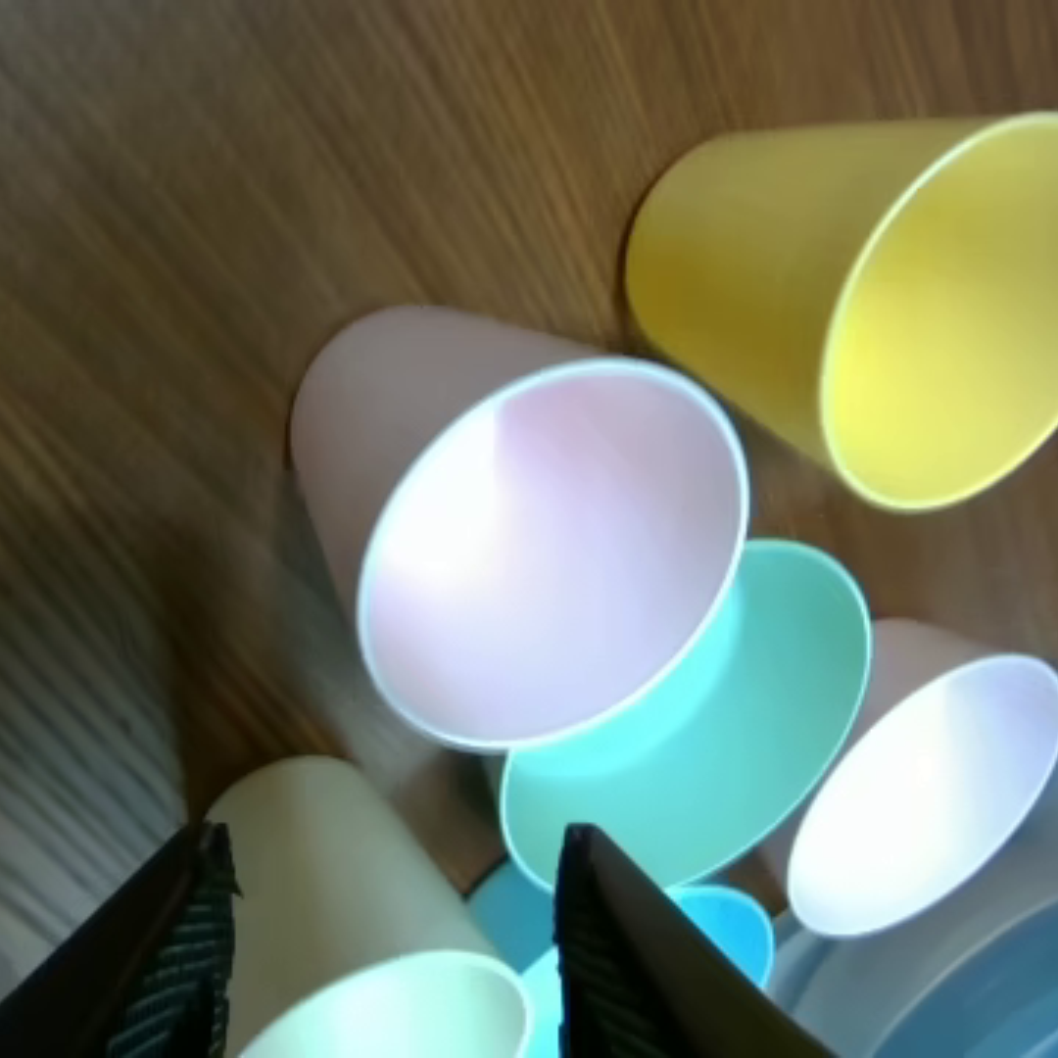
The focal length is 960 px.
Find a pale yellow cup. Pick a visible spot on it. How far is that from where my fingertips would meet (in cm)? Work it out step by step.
Where the fingertips would meet: at (391, 870), depth ≈ 9.5 cm
Pale yellow cup: at (933, 336), depth ≈ 22.0 cm
Ahead = object depth - fingertip depth = 22.0 - 9.5 = 12.5 cm
Right of the fingertips ≈ 12.4 cm
Down from the fingertips ≈ -7.9 cm
Total distance = √(ahead² + right² + down²) = √(12.5² + 12.4² + (-7.9)²) = 19.3 cm
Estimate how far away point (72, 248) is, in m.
0.195
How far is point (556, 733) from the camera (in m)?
0.184
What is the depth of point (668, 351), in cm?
23.4
